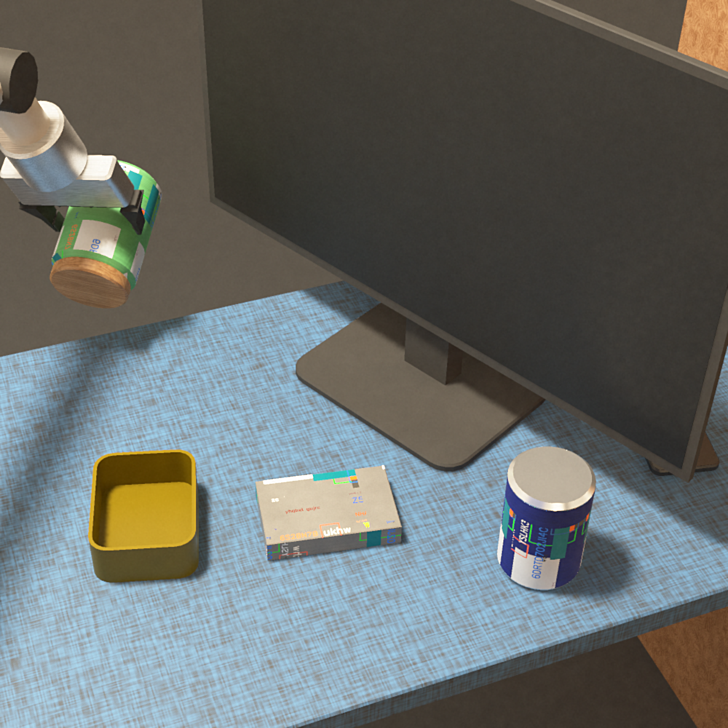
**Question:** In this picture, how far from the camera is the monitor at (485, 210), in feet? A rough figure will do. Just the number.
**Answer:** 4

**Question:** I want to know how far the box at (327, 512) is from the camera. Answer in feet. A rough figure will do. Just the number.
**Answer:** 4

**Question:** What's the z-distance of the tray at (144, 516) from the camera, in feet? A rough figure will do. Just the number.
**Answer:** 4

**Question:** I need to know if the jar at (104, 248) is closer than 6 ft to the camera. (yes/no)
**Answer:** yes

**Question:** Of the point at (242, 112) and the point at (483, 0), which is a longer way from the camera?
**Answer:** point at (242, 112)

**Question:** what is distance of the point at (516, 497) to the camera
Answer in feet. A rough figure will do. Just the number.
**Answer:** 4

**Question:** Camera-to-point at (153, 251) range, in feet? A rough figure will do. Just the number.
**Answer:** 8

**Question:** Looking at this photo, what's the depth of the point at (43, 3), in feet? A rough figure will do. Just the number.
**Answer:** 11

